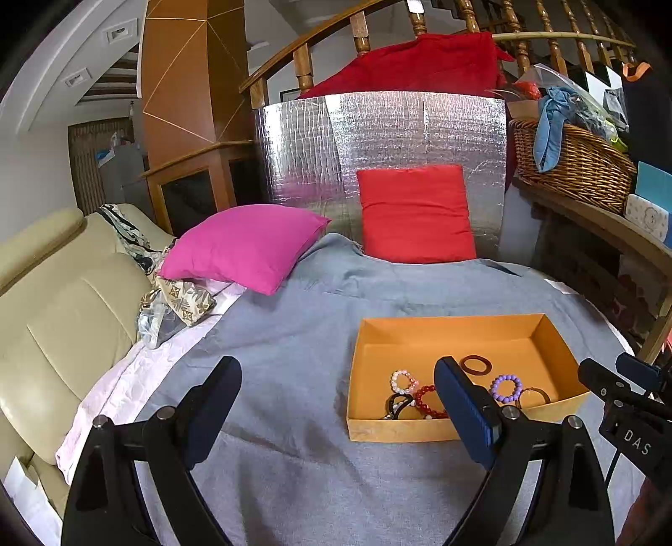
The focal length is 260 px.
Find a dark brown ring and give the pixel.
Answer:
(475, 363)

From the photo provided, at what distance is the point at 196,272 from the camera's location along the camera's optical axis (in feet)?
1.84

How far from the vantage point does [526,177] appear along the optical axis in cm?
61.8

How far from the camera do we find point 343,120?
819mm

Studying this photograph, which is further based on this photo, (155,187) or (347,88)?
(155,187)

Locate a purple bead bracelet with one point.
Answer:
(506, 387)

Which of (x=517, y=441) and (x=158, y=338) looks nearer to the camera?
(x=517, y=441)

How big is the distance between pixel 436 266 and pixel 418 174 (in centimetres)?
38.2

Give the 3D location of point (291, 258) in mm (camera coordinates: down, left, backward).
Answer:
(-68, 101, -581)

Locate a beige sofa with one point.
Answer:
(55, 311)

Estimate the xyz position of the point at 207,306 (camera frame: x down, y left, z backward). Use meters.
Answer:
(0.047, 0.339, -0.618)

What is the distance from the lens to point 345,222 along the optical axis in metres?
1.05

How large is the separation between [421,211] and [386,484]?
31.70 inches

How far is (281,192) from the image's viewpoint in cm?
100.7

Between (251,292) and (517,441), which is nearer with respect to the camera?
(517,441)

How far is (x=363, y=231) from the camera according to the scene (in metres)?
0.88

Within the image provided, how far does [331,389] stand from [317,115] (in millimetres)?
925

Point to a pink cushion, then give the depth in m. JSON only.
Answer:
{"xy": [248, 246], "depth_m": 0.544}

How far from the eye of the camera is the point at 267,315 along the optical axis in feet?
1.89

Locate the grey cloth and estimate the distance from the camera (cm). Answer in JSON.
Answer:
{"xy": [285, 336], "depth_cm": 51.0}

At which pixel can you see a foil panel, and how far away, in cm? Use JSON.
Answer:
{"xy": [378, 139], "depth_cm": 84.4}

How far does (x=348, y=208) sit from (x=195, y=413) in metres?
1.02

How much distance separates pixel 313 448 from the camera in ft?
0.98
